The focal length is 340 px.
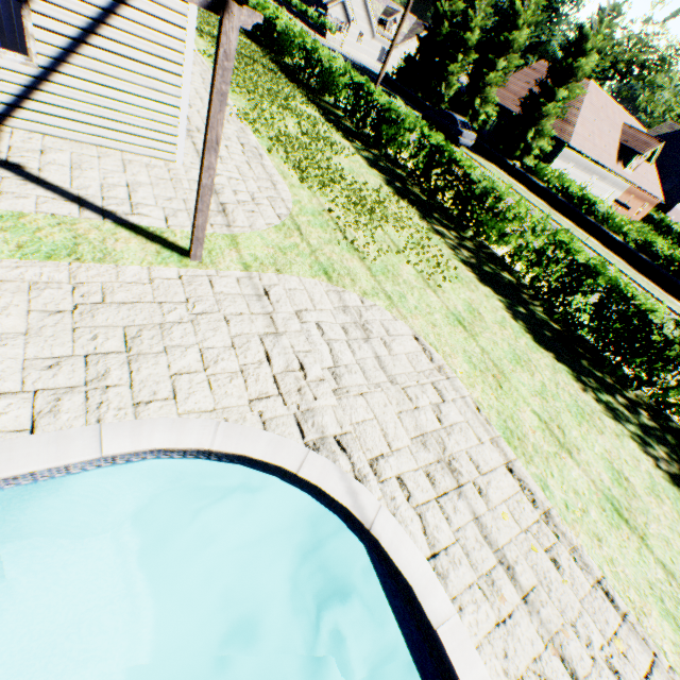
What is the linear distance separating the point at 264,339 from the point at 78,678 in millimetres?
4427

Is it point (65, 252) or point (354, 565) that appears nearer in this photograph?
point (354, 565)

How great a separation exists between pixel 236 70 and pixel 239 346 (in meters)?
15.2

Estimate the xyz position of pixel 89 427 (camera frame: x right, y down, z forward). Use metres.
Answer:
(-2.23, 0.78, 3.03)

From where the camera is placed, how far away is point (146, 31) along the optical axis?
5.37 metres

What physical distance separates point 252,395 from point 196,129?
7.92 m

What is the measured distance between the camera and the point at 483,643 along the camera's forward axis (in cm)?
316

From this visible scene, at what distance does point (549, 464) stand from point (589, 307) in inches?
198

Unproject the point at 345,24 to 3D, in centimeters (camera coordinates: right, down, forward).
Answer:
(91, -4905, 5294)

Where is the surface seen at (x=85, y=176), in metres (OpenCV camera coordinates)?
(-4.10, -2.63, 5.47)

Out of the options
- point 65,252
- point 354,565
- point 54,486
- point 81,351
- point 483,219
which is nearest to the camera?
point 54,486

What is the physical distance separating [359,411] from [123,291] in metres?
3.34

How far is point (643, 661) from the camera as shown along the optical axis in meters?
3.68

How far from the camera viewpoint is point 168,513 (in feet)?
15.1

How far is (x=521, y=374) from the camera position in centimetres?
677

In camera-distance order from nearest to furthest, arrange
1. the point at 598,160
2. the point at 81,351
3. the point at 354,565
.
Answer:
the point at 81,351 < the point at 354,565 < the point at 598,160

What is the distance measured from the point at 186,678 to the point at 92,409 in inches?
149

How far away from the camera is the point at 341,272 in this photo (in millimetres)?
6660

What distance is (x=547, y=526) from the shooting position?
4.41 meters

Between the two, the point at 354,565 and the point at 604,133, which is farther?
the point at 604,133

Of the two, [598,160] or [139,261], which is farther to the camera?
[598,160]

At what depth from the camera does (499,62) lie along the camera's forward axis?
89.6 feet

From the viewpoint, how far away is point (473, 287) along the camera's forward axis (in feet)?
28.8
